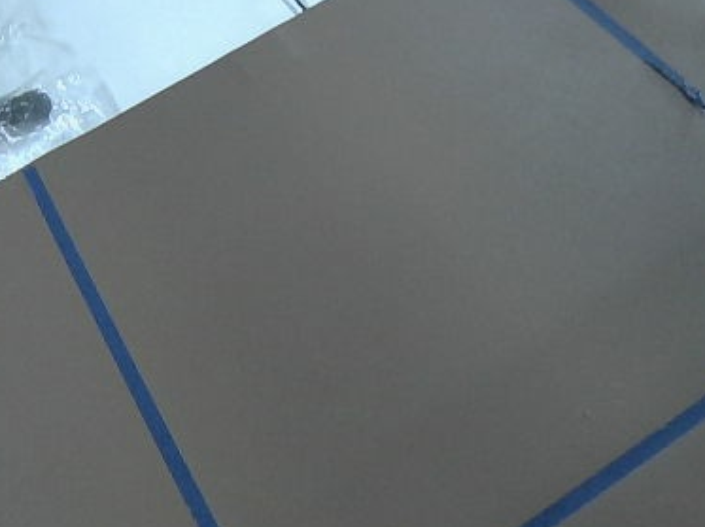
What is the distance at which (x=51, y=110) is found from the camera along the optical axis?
30.82 inches

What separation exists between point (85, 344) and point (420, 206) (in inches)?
9.07

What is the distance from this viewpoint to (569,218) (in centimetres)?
55.1

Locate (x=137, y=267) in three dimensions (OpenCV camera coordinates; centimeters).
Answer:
(-14.2, 0.2, 57.6)

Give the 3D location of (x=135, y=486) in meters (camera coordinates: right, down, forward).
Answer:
(-0.124, 0.127, 0.503)

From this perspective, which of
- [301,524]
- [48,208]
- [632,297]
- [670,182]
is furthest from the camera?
[48,208]

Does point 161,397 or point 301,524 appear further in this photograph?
point 161,397

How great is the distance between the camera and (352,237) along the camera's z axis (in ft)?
1.856

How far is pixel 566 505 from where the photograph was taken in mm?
466

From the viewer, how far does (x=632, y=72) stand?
0.601 m

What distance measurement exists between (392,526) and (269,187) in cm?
24.0

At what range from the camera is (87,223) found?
60.0cm

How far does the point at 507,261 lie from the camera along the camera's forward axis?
21.33 inches

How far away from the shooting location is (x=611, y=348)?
0.505 meters

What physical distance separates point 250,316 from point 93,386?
10.4 cm

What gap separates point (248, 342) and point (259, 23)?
39.3 centimetres

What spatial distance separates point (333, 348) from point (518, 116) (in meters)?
0.207

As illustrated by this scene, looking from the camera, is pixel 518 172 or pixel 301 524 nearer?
pixel 301 524

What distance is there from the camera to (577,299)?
1.717 feet

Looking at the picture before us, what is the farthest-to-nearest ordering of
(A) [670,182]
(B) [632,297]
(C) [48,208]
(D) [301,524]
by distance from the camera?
1. (C) [48,208]
2. (A) [670,182]
3. (B) [632,297]
4. (D) [301,524]

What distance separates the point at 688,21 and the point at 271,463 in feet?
1.367

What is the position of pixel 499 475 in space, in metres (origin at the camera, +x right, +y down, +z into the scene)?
(0.079, 0.114, 0.479)

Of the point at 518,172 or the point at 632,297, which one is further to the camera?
the point at 518,172
